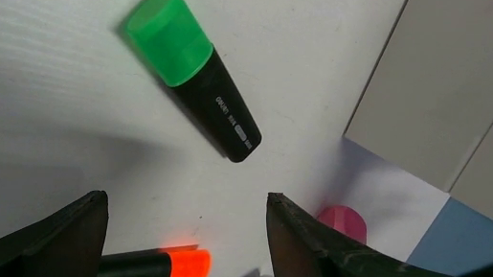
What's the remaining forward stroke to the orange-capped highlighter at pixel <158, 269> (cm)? Around 0.6 centimetres to go.
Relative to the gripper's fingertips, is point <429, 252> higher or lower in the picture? Point <429, 252> is lower in the picture.
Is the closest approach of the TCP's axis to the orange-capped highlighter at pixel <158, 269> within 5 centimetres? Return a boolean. False
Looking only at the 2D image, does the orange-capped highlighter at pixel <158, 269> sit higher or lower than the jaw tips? In the 2D image, the orange-capped highlighter at pixel <158, 269> appears lower than the jaw tips.
